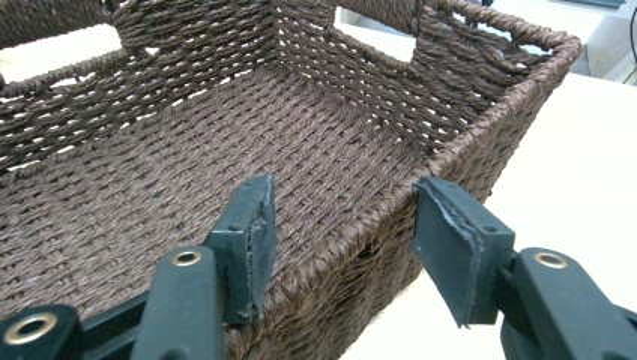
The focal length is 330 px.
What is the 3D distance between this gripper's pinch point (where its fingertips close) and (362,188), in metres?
0.14

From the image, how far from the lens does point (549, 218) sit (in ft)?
0.80

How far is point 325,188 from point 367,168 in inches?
1.52

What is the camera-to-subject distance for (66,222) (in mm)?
224

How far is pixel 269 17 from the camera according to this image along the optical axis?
1.082 feet

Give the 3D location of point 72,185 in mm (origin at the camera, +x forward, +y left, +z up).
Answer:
(245, 185, -4)

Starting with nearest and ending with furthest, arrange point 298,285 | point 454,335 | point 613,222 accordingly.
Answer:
point 298,285 → point 454,335 → point 613,222

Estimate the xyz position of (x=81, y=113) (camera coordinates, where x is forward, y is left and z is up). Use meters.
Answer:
(0.260, 0.190, 0.054)

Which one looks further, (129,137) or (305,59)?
(305,59)

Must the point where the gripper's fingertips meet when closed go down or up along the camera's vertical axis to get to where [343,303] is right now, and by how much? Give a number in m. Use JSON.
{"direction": "down", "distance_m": 0.035}

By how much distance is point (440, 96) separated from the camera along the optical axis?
9.59 inches

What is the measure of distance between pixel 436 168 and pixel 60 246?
23.6 cm

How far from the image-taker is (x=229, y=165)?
0.845ft

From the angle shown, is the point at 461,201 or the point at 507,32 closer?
the point at 461,201

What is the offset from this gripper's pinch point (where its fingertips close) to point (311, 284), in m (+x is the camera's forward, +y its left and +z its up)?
(-0.034, 0.010, -0.019)

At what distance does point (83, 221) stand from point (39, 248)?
1.10 inches

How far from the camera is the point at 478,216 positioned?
7.6 centimetres

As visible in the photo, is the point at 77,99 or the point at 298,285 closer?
the point at 298,285

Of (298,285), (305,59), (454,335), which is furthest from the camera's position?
(305,59)

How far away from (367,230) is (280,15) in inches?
11.92

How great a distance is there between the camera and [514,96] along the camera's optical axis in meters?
0.14

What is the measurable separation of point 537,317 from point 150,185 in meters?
0.25

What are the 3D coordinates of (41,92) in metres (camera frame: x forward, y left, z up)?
(0.238, 0.203, 0.064)

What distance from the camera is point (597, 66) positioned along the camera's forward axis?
1.40 meters

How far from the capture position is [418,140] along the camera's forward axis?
26.7 cm

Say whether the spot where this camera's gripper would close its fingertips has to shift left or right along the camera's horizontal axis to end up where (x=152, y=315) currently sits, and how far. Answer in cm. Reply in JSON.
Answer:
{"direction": "left", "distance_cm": 3.5}

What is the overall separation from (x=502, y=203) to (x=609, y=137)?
0.491 feet
